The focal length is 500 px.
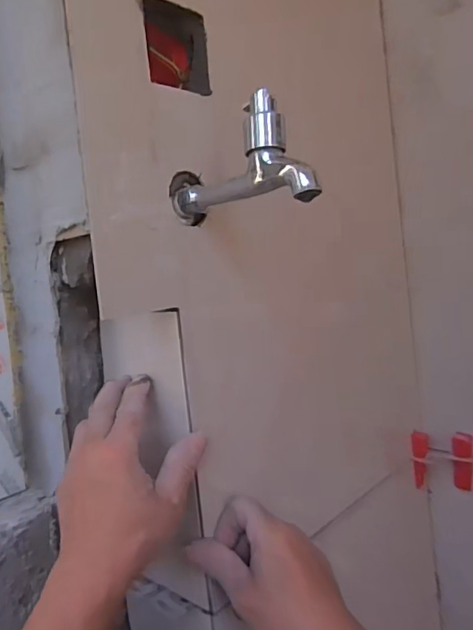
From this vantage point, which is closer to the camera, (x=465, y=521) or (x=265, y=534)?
(x=265, y=534)

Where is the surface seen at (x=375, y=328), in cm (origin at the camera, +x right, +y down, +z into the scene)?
(19.1, 1.7, 76.7)

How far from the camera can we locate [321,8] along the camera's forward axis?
71.6 cm

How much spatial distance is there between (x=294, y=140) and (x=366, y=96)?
4.58 inches

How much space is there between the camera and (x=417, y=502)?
0.76 metres

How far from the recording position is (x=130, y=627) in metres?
0.49

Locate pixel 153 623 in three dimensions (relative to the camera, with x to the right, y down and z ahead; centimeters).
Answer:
(-7.8, 27.4, 45.3)

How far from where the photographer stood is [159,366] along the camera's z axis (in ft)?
1.38

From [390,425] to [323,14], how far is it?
0.59 metres

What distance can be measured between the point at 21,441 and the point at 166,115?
1.078 feet

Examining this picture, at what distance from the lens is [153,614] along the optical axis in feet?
1.47

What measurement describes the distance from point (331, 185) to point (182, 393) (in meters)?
0.48

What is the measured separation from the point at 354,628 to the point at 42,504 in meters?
0.26

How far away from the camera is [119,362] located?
45.0 cm

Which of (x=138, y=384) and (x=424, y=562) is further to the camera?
(x=424, y=562)

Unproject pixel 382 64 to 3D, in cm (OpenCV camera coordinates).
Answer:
(18.8, -33.8, 69.6)

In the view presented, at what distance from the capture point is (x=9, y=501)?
0.44 metres

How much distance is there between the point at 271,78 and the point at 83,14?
1.553 ft

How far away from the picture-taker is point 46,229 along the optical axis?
0.41 m

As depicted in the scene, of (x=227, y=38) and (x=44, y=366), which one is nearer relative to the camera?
(x=44, y=366)

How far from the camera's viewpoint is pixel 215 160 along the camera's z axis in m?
0.43
